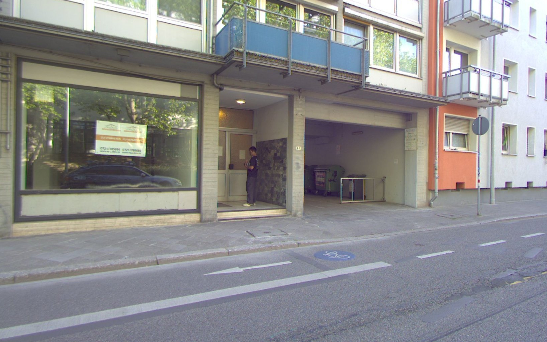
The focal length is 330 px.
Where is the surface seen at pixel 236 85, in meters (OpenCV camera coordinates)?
(-0.95, -2.13, 8.58)

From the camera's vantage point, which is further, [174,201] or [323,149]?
[323,149]

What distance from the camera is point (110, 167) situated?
20.0 meters

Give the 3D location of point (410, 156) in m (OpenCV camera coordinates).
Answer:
(5.11, -0.52, 11.99)

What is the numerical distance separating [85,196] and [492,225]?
10.2 m

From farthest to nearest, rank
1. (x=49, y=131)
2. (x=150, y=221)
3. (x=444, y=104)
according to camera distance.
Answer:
(x=444, y=104) → (x=49, y=131) → (x=150, y=221)

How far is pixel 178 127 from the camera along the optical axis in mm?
10114

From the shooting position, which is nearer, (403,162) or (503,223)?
(503,223)

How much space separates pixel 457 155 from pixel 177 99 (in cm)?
1063

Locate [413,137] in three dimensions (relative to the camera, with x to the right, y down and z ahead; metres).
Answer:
(5.17, -1.18, 11.86)

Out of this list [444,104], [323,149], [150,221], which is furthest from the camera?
[323,149]

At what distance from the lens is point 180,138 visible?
9872mm

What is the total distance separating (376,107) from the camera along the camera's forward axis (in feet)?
38.0

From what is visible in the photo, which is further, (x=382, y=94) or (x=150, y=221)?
(x=382, y=94)

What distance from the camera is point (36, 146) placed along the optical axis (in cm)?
1111

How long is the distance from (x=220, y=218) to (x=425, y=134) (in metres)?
8.22

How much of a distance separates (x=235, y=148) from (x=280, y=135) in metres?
2.09

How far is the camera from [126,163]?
20.4 m

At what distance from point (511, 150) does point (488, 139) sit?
2.19 metres

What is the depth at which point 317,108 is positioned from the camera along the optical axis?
10437 mm

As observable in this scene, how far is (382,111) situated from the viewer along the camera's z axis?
1180cm

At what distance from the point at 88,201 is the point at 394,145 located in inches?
415

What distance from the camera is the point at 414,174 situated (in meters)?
11.9
